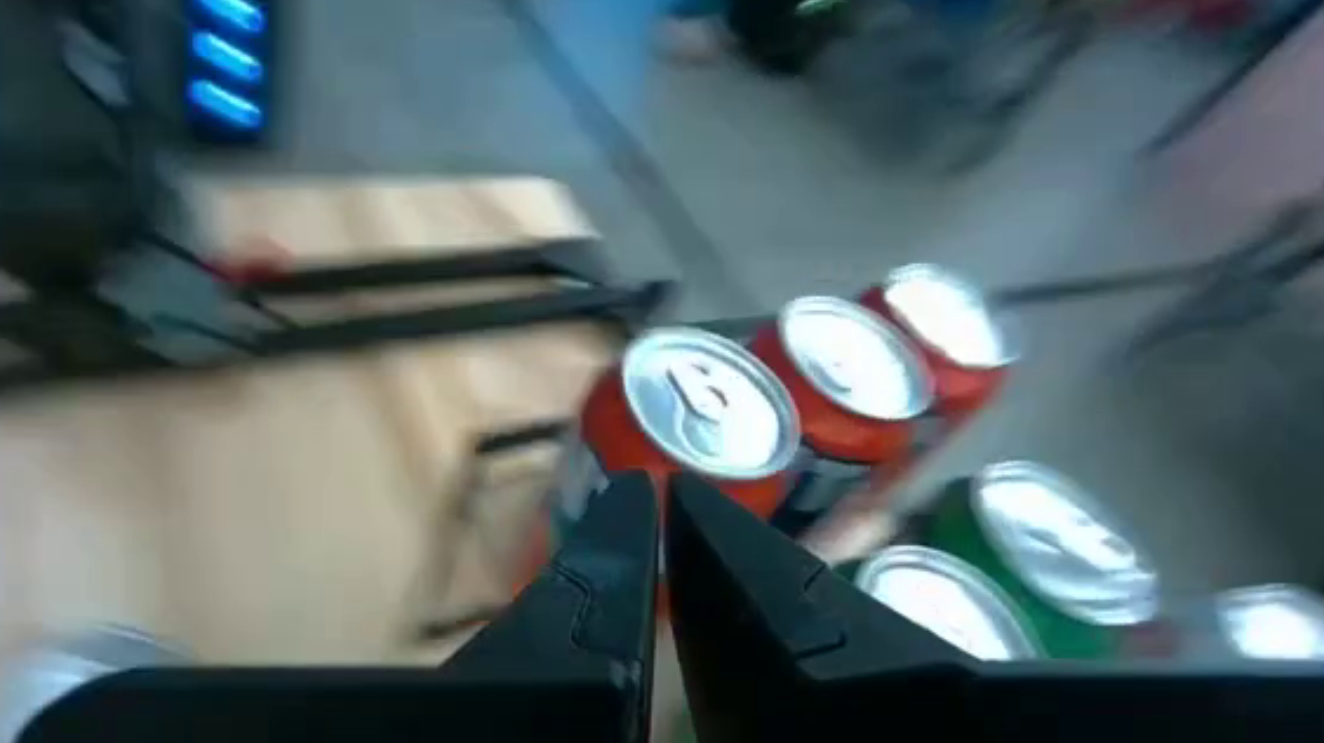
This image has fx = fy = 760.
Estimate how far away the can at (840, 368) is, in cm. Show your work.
Real size ≈ 6.5 cm
Endpoints: (830, 298), (858, 484)
Apparent size = √((858 − 830)² + (484 − 298)²) = 188 px
Depth = focal length × real size ÷ apparent size = 760 × 6.5 ÷ 188 = 26.3 cm
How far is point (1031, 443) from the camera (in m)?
2.187
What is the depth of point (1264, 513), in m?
2.322
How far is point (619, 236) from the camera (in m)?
2.116
